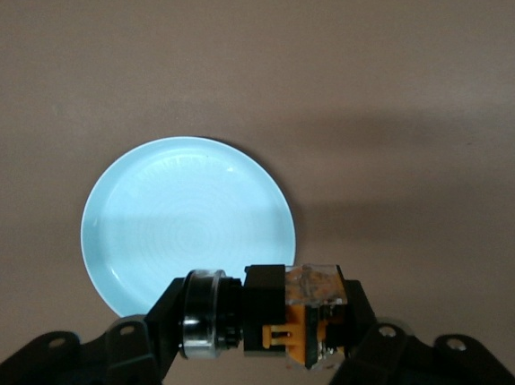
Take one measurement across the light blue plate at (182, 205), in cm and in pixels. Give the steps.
Real span ≈ 17.5 cm
Edges: (83, 249), (276, 184)
Apparent span = √((276 − 83)² + (249 − 184)²) = 204 px
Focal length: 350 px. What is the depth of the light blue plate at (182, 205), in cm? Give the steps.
Depth = focal length × real span / apparent span = 350 × 17.5 / 204 = 30.0 cm
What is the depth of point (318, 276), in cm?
14.3
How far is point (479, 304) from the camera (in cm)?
33.6
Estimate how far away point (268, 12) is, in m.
0.29
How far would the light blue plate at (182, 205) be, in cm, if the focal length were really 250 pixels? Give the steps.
Depth = focal length × real span / apparent span = 250 × 17.5 / 204 = 21.4 cm
